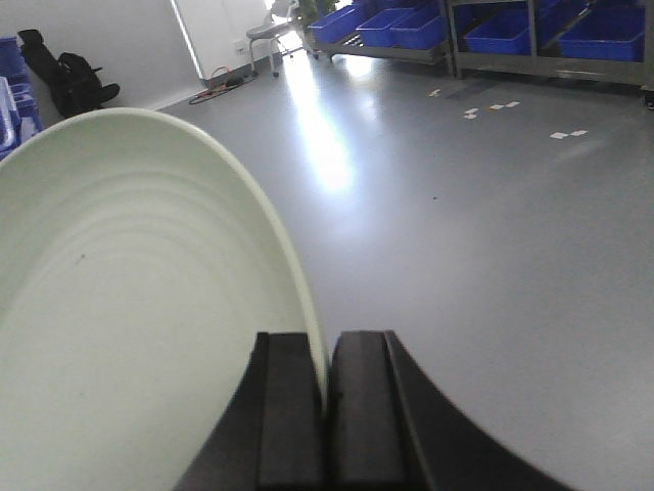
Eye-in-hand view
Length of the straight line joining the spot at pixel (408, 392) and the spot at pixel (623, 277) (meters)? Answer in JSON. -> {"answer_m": 1.6}
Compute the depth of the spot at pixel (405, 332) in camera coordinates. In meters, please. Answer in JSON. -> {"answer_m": 1.5}
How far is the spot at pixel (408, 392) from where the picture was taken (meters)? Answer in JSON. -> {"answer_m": 0.1}
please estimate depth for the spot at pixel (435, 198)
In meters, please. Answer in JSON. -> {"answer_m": 2.2}
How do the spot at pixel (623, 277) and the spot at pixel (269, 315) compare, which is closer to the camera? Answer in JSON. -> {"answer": "spot at pixel (269, 315)"}
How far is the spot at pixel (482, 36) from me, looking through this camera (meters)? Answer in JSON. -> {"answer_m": 3.3}
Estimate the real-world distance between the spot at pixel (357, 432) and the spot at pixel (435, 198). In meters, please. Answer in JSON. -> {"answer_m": 2.1}
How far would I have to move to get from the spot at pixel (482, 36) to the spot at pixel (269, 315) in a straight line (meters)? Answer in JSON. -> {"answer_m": 3.5}
